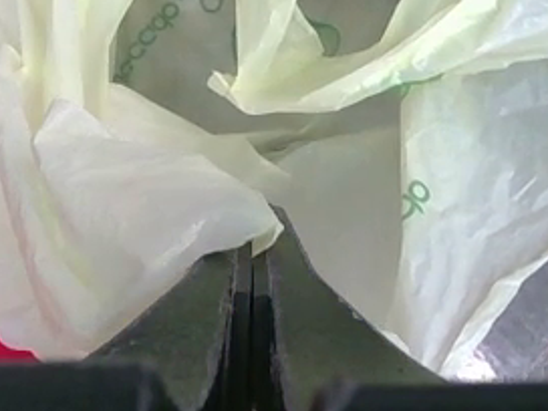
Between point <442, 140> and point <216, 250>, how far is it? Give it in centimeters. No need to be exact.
18 centimeters.
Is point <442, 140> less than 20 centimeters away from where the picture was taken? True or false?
False.
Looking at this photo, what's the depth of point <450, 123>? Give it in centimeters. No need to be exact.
29 centimeters.
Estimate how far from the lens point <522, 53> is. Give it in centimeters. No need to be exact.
28 centimeters.
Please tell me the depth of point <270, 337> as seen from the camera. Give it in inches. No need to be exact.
4 inches.
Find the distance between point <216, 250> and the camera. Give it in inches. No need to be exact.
5 inches.
